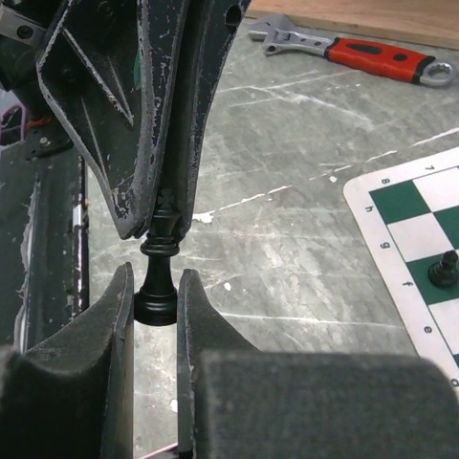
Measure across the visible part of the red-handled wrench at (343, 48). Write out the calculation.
Physical size: about 24.7 cm
Edge pixels: (250, 30), (457, 70)
Size in the image = sqrt((457 - 250)^2 + (70 - 30)^2) = 211 px
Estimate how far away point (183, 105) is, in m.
0.137
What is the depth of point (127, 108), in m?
0.142
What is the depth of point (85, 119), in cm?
15.8
